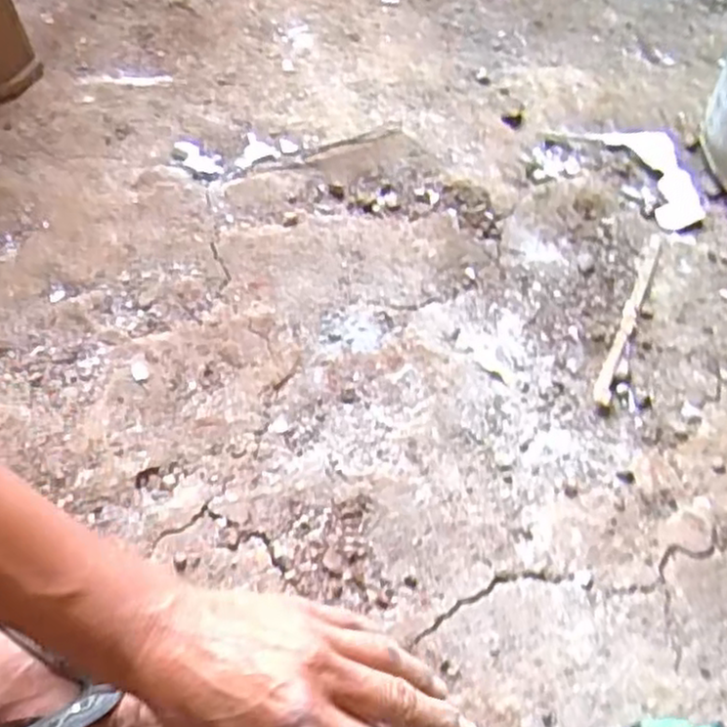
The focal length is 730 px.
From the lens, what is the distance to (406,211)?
0.693 m

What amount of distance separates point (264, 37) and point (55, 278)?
0.373m

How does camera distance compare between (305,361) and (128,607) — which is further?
(305,361)

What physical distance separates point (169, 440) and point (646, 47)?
0.714 m

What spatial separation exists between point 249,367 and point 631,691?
1.192ft

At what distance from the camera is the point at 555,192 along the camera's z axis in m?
0.711

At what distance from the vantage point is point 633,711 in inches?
18.78

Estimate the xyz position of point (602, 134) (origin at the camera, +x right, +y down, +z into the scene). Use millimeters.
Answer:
(248, -238, 757)

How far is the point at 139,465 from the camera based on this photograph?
0.544 m

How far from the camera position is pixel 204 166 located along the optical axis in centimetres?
70.3

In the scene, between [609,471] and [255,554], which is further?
[609,471]

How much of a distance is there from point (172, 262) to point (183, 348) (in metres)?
0.089

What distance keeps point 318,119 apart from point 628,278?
1.130ft

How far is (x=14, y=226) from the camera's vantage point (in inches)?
25.78

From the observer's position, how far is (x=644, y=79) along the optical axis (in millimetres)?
813

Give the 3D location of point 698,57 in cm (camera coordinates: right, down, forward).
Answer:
(38.8, -35.5, 84.4)

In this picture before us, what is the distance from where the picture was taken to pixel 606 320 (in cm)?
65.4

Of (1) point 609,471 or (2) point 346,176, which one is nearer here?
(1) point 609,471

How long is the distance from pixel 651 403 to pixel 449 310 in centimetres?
18.8

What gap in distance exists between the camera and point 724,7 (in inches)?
36.20

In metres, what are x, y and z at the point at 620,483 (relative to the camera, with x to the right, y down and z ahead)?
(0.202, 0.094, 0.572)

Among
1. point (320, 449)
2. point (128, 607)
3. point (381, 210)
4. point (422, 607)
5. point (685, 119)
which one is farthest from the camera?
point (685, 119)

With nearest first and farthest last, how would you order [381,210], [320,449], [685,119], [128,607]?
[128,607]
[320,449]
[381,210]
[685,119]
